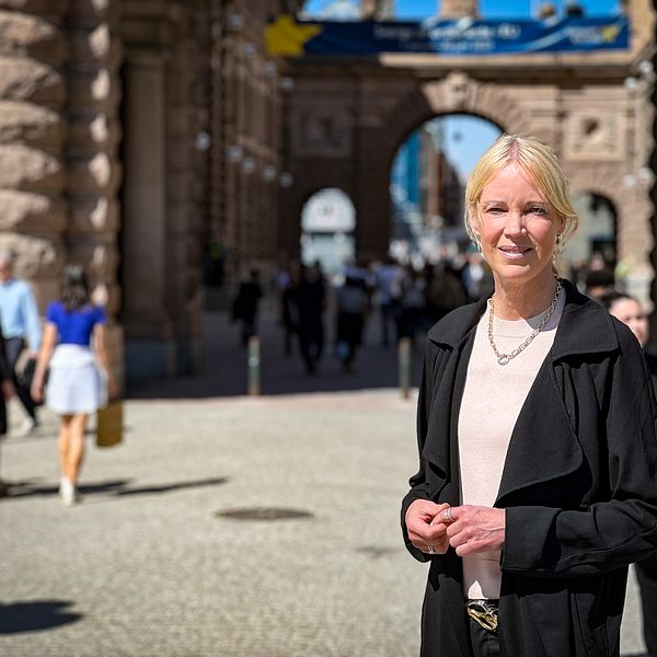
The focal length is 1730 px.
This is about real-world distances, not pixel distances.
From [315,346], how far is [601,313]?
21435mm

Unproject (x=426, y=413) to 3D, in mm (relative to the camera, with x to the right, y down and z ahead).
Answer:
(216, 187, 3801)

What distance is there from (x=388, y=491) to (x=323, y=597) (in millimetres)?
3818

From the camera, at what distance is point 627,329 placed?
11.5 feet

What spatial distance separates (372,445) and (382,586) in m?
6.57

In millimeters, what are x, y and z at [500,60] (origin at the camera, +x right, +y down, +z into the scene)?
(5872, -9116, 58750)

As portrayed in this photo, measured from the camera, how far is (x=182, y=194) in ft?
75.3

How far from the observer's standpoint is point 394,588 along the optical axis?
8633mm

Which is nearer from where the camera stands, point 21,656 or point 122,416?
point 21,656

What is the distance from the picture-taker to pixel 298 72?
60906mm

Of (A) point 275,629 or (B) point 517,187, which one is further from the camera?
(A) point 275,629

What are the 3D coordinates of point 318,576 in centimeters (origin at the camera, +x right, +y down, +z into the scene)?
(-5, 128, 891)

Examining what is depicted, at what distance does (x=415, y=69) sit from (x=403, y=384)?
40.3m

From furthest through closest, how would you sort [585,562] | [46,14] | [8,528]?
[46,14], [8,528], [585,562]

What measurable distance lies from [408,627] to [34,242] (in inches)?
398

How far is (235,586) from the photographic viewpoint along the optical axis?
8625mm

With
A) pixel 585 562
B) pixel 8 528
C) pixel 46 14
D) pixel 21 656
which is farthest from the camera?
pixel 46 14

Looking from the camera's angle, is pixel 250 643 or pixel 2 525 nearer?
pixel 250 643

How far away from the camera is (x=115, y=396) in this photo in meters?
12.6

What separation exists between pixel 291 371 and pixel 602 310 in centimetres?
2183

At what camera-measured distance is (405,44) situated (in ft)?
181

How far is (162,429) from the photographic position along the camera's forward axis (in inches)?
641

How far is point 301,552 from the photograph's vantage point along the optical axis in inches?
379
